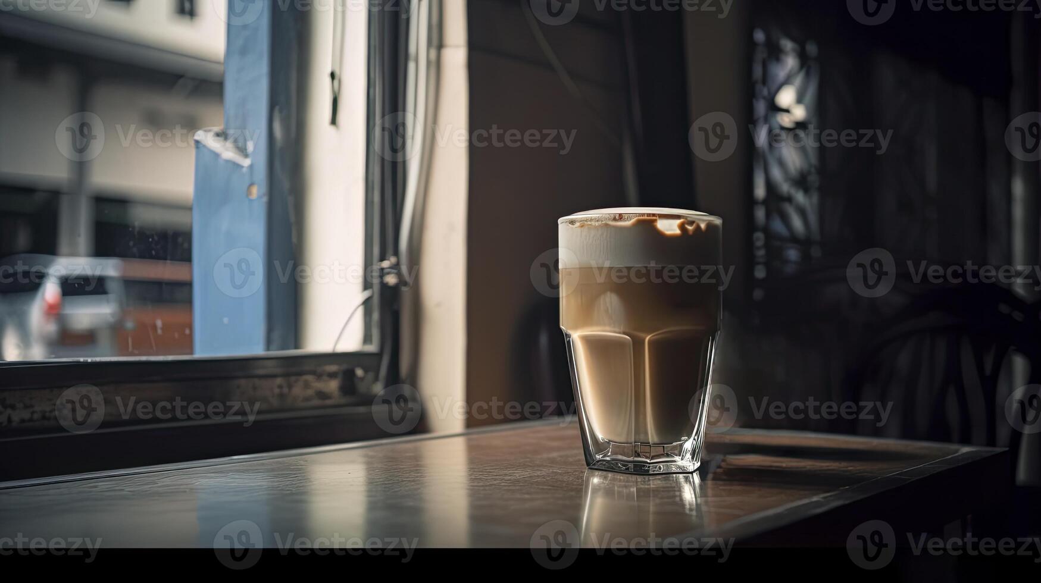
1. Tell me how long the glass base at (x=644, y=466) is, end to end. Report lengths in millimetres.
Somewhere around 52 millimeters.
2. In this picture, how far from the camera is the milk foam layer? Report lengths in millimetres.
660 millimeters.
3. Is the breadth of the coffee drink smaller than 32 millimeters?
no
4. How far does the milk foam layer extend at its longest? Report lengths in millimetres.
I'd say 79 millimeters.
5. Estimate the true distance between the glass base at (x=644, y=466) and the coffee drink at (x=640, y=331). Report lengths in millimetres.
roughly 66 millimeters
6. longest dimension the coffee drink
Report lengths in millimetres.
around 131 millimeters
7. What's the range from the camera to the coffee drink? Report lengths in millimetres.
Approximately 660 millimeters.
